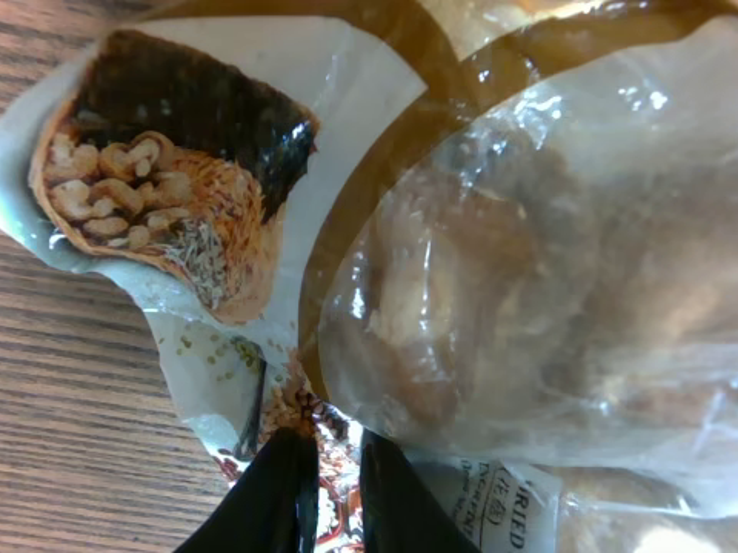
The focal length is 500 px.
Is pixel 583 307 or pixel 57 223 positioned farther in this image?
pixel 583 307

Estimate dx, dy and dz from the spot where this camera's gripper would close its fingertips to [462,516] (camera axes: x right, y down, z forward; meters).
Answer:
(0.024, 0.008, -0.007)

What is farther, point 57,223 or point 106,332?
point 106,332

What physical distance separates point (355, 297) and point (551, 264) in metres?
0.031

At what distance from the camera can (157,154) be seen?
6.3cm

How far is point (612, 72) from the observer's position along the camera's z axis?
0.072m

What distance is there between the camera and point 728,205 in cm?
8.1

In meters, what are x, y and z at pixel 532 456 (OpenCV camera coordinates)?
(0.029, 0.032, 0.091)

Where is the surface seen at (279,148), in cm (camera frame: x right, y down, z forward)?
(-1.2, -1.7, 6.7)

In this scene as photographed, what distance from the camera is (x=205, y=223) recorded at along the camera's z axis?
0.069 m

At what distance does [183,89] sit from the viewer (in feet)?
0.207

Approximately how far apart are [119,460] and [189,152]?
7.0 centimetres

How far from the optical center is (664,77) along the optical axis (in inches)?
2.89

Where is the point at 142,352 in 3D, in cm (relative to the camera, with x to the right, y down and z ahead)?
(-4.2, 1.4, 9.0)

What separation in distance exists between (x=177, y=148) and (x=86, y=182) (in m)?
0.012

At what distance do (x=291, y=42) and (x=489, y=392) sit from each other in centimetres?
6.2

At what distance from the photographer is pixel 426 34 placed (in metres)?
0.067

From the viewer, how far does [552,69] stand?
2.78 inches

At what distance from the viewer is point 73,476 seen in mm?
100

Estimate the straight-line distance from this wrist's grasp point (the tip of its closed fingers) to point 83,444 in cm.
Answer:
5.0

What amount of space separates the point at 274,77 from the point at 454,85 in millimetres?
24

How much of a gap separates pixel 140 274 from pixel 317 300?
26 millimetres

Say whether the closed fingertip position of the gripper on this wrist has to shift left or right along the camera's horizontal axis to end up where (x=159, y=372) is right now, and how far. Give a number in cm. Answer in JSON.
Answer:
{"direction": "left", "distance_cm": 3.2}
